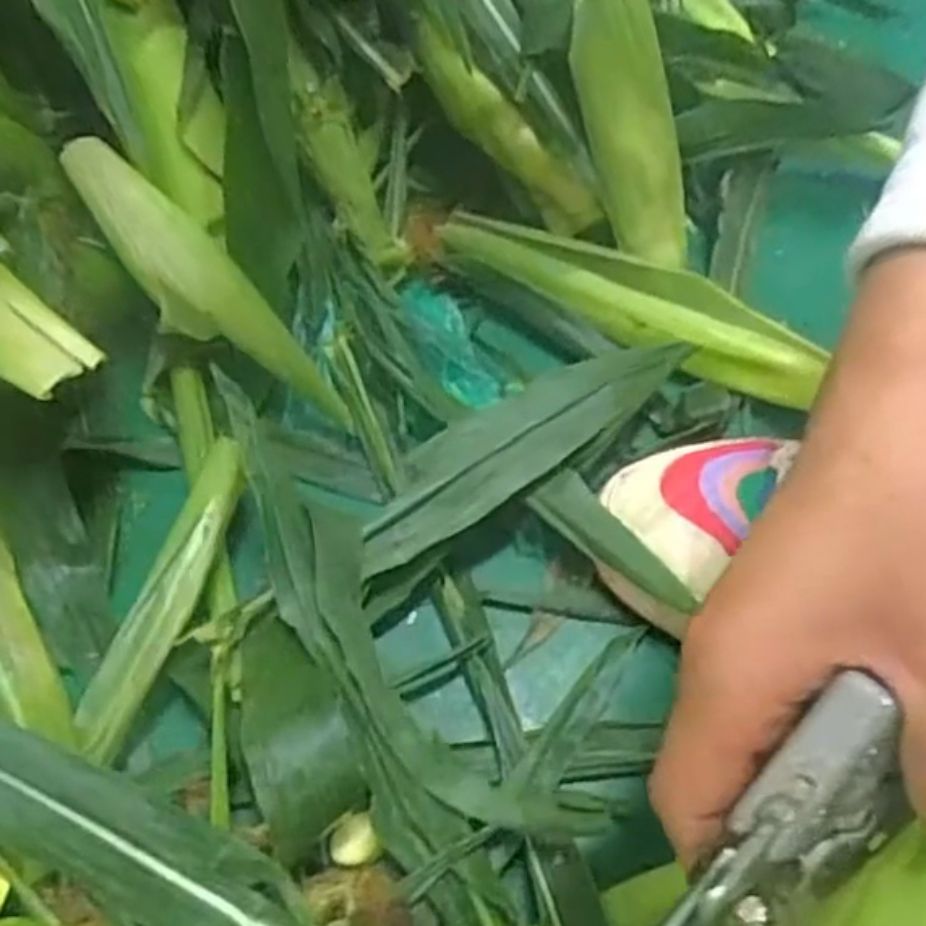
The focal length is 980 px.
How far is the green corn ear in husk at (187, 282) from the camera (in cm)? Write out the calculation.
Edges: (99, 141), (323, 412)
Actual size ≈ 17.5 cm
Apparent size = sqrt((323 - 99)^2 + (412 - 141)^2) = 352 px
Distance = focal length * actual size / apparent size = 980 * 17.5 / 352 = 48.7 cm
